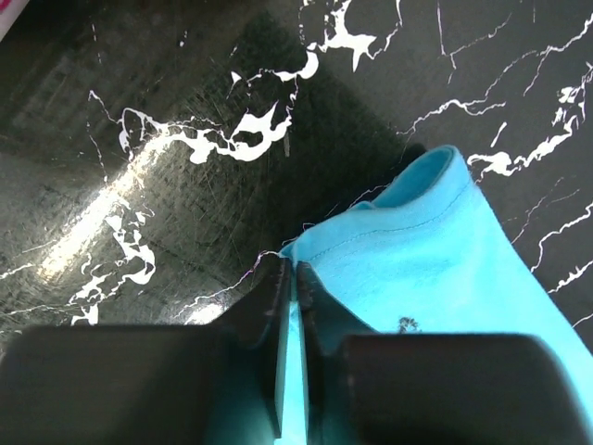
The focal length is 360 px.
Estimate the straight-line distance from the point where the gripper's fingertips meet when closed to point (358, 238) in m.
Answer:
0.031

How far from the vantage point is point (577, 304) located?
0.181 metres

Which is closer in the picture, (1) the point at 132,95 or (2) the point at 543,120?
(1) the point at 132,95

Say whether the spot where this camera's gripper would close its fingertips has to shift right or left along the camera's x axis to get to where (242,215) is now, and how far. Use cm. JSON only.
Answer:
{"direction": "left", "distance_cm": 2.1}

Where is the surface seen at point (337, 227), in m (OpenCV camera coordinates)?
(0.017, 0.001, 0.151)

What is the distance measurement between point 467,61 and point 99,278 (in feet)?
0.577

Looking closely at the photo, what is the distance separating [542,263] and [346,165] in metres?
0.109

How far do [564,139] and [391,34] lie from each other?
91 millimetres

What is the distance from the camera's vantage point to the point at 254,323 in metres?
0.084

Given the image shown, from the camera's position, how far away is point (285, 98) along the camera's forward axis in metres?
0.141

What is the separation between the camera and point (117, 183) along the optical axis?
5.56 inches

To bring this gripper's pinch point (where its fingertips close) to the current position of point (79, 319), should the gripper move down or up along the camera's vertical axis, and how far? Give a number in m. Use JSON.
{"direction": "down", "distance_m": 0.021}

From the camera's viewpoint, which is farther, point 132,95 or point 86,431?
point 132,95

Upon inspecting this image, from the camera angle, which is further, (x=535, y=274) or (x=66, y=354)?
(x=535, y=274)

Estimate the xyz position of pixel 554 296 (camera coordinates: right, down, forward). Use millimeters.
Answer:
(128, 35, 178)

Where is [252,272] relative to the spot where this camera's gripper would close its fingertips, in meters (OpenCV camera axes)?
(-0.018, 0.001, 0.008)

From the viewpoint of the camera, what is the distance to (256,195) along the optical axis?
0.149 meters

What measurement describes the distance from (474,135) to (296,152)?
7.7 cm

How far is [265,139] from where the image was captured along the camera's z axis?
0.144 m

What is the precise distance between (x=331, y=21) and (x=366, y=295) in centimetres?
11.2

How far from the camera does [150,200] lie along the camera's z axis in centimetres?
14.5

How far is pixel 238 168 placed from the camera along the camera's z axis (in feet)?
0.477

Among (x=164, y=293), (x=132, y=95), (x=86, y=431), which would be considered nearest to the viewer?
(x=86, y=431)

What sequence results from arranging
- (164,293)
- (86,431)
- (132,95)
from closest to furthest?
(86,431)
(132,95)
(164,293)

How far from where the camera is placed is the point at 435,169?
14.5cm

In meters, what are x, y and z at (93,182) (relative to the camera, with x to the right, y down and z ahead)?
(-0.080, -0.017, 0.140)

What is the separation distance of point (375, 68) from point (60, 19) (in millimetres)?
116
